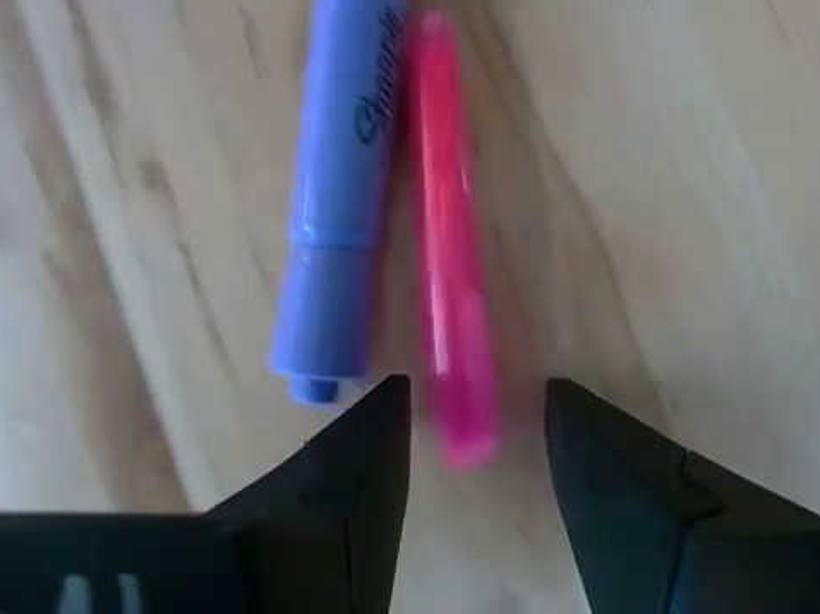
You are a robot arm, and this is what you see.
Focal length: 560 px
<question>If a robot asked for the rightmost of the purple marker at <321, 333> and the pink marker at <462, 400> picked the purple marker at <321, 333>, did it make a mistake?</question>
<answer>yes</answer>
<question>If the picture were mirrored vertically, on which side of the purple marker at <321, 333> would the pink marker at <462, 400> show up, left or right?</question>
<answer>right</answer>
